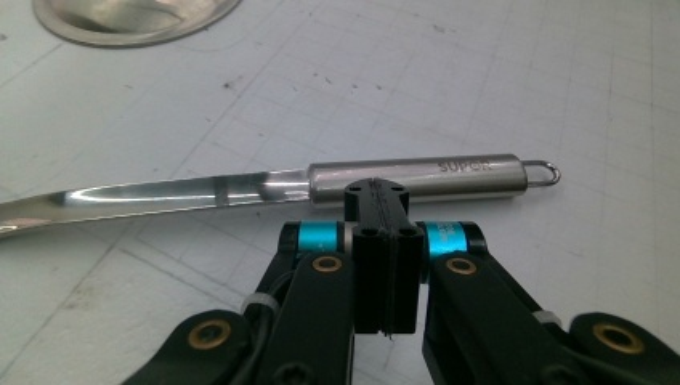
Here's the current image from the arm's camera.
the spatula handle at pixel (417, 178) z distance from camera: 6.2 inches
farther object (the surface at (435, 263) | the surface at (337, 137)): the surface at (337, 137)
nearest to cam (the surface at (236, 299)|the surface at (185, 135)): the surface at (236, 299)
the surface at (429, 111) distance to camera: 7.8 inches
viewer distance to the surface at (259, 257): 5.9 inches
